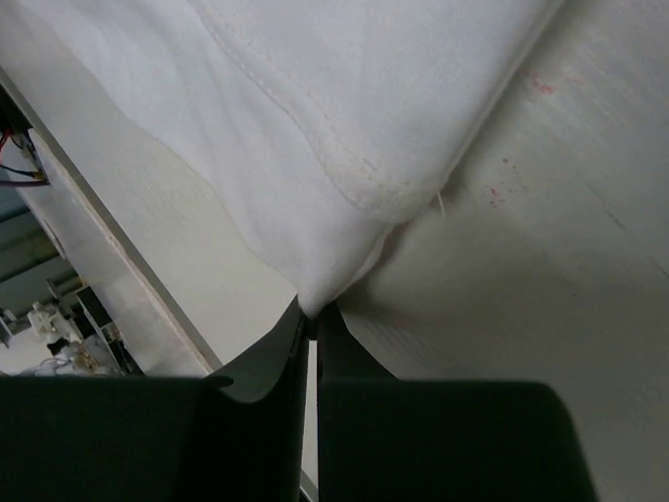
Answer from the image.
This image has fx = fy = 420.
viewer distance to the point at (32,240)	439 cm.
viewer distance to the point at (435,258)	10 cm.
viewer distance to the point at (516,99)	7 cm.
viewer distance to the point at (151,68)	15 cm.
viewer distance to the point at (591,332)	8 cm.
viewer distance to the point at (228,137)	14 cm.
